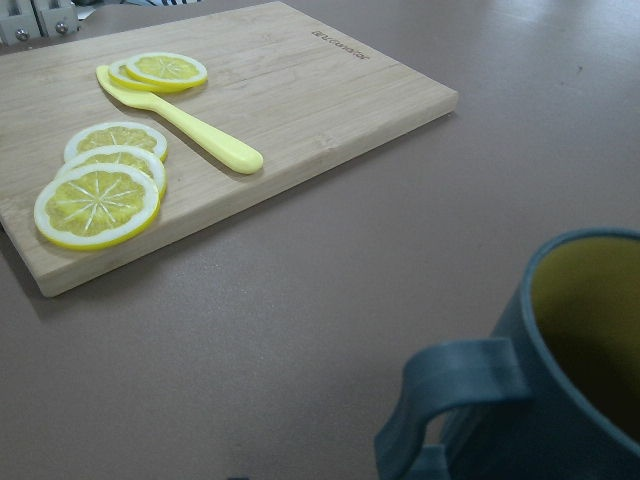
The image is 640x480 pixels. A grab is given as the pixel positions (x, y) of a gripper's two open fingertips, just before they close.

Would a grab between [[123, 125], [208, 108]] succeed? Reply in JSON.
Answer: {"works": true}

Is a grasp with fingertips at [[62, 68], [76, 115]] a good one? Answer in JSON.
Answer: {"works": false, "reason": "misses"}

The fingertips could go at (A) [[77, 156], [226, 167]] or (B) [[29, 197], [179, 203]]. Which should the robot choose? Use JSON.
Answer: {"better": "B", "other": "slips"}

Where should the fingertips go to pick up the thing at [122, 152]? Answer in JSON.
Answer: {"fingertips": [[23, 196], [185, 199]]}

